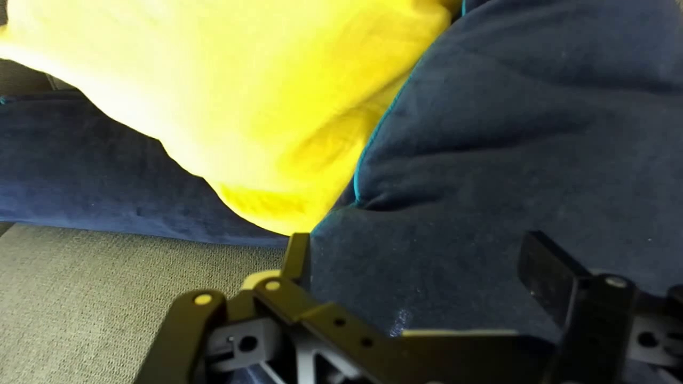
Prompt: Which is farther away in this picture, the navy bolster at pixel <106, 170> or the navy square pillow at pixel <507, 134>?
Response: the navy bolster

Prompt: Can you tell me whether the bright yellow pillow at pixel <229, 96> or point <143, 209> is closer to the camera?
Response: the bright yellow pillow at pixel <229, 96>

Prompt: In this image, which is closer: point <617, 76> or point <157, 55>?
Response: point <617, 76>

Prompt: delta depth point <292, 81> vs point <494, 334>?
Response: ~167 millimetres

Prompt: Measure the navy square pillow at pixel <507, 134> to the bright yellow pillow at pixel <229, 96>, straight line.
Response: ~185 millimetres

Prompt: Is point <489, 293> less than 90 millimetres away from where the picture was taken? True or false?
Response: false

